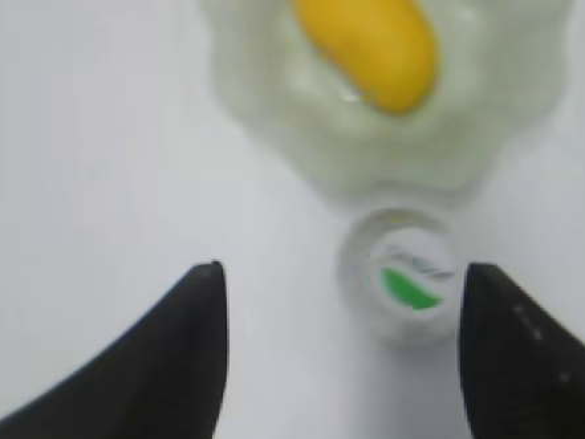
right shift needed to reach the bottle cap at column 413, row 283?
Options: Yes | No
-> Yes
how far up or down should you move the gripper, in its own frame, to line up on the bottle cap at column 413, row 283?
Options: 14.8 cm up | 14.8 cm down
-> 14.8 cm down
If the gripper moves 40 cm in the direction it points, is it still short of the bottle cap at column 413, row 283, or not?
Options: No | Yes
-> No
